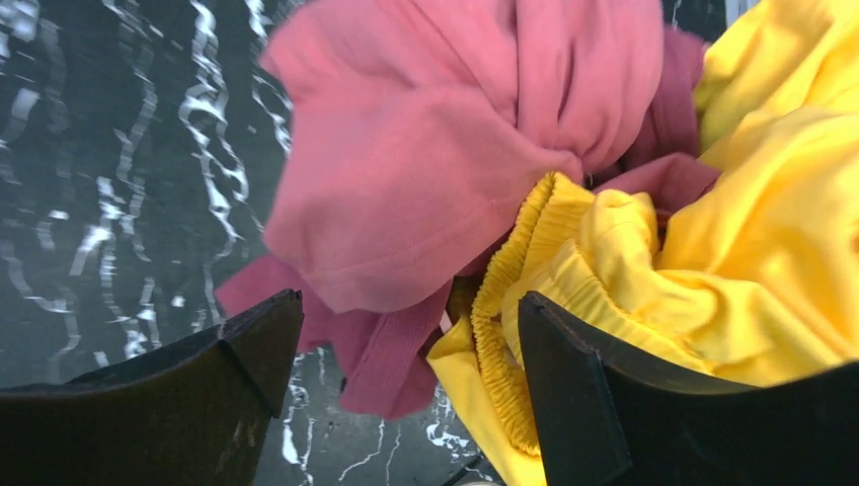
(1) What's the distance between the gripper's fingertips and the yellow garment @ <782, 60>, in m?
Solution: 0.224 m.
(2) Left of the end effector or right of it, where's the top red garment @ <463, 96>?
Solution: Right, no doubt.
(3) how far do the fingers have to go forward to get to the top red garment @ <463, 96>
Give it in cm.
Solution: 7.4 cm more.
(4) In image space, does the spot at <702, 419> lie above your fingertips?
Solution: No.
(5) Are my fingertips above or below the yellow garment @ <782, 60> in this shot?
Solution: The fingertips appear below the yellow garment @ <782, 60> in the shot.
